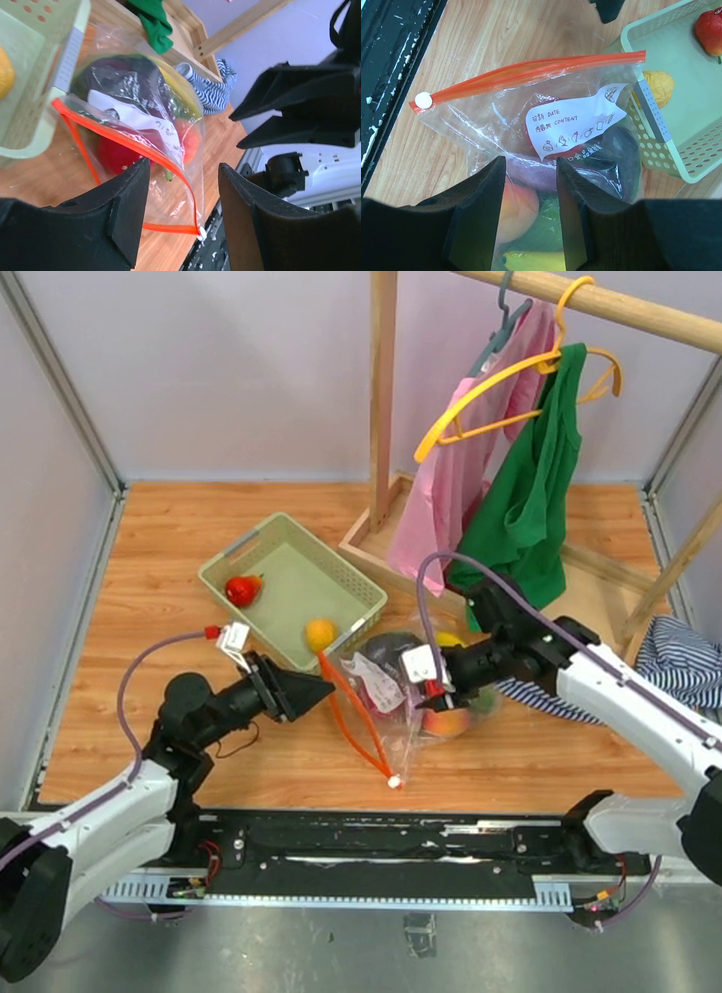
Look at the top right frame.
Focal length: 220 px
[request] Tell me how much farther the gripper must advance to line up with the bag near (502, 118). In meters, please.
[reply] That'd be 0.073 m.
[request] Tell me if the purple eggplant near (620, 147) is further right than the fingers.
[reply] Yes
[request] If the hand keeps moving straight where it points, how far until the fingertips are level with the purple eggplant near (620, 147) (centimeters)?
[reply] About 6.6 cm.
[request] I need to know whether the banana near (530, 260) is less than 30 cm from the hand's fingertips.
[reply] Yes
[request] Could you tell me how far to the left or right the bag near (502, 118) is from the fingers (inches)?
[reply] Approximately 1.2 in left.
